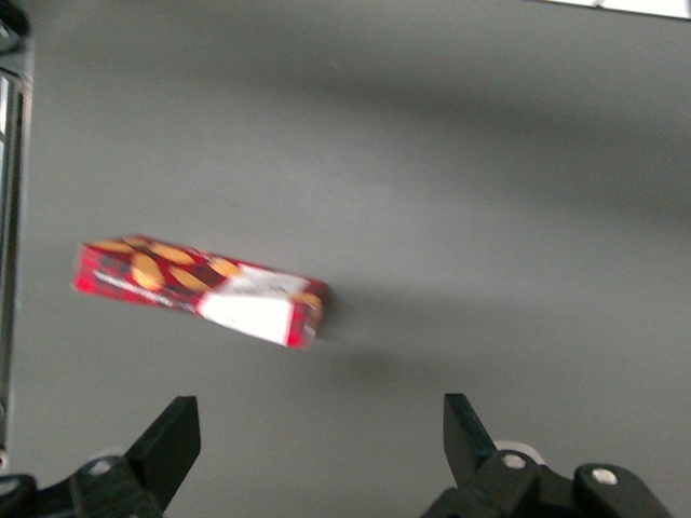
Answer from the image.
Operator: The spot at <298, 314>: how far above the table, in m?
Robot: 0.103 m
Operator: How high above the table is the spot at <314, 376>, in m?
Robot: 0.000 m
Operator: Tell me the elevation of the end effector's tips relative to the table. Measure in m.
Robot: 0.297 m
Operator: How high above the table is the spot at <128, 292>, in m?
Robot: 0.106 m
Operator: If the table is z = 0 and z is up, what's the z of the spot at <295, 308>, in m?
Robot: 0.103 m
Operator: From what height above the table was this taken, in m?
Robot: 0.453 m
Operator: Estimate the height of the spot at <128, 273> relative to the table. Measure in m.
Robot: 0.104 m
